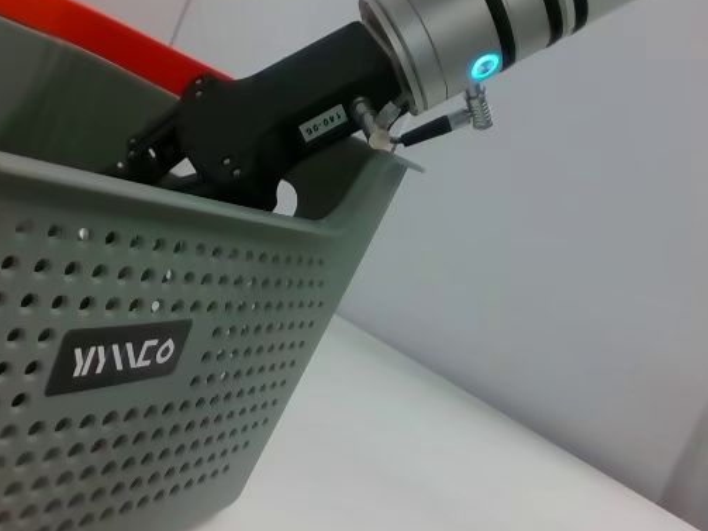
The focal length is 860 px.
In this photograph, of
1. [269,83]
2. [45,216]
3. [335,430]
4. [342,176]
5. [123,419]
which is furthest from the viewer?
[335,430]

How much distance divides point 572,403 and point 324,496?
44.6 centimetres

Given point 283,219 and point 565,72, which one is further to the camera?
point 565,72

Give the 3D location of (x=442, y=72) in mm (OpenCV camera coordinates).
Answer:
(35, -76, 341)

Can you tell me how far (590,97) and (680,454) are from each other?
353 millimetres

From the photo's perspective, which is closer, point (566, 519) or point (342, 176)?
point (342, 176)

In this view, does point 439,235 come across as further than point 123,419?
Yes

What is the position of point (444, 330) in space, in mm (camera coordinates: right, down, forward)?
(95, 69, 910)

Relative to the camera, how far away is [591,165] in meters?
0.859

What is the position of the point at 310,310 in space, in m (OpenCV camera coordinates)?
(-0.019, 0.020, 0.373)

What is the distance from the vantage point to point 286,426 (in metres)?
0.559

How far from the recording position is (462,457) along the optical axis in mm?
662

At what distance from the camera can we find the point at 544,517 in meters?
0.616

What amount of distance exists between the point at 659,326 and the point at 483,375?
17.7cm

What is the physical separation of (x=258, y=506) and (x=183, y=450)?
11.9cm

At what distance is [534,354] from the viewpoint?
876mm

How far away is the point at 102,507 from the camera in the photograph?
29.5 centimetres

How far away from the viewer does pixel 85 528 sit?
293 mm

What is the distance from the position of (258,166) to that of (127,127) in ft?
0.590

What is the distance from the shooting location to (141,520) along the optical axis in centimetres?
32.6

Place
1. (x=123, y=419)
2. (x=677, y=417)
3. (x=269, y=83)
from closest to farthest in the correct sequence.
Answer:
(x=123, y=419)
(x=269, y=83)
(x=677, y=417)

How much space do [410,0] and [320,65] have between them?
0.139 feet

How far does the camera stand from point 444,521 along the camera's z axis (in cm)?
52.6
